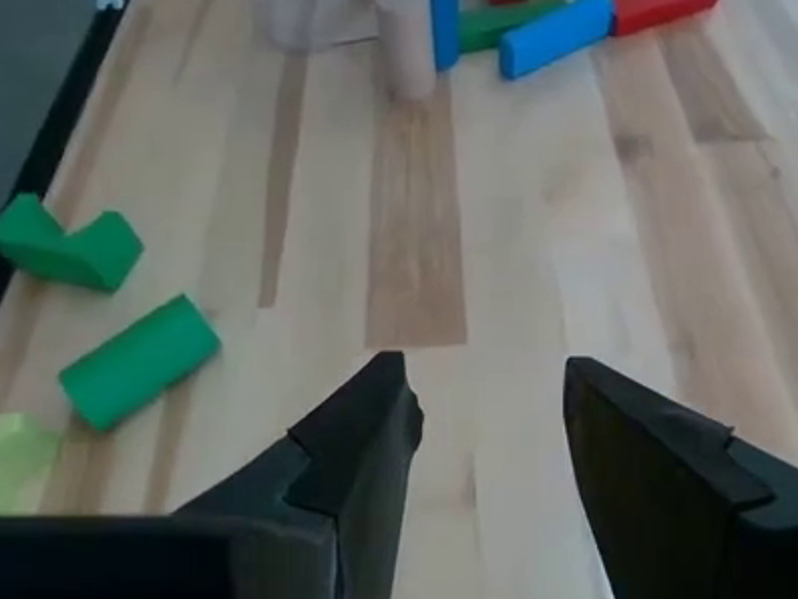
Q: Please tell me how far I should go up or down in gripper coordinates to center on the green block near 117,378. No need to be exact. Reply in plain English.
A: The gripper should go 79 millimetres down.
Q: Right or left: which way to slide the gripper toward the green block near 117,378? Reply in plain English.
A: For the green block near 117,378, it's left.
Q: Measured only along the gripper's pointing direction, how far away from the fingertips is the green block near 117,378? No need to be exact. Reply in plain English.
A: Estimated 138 millimetres.
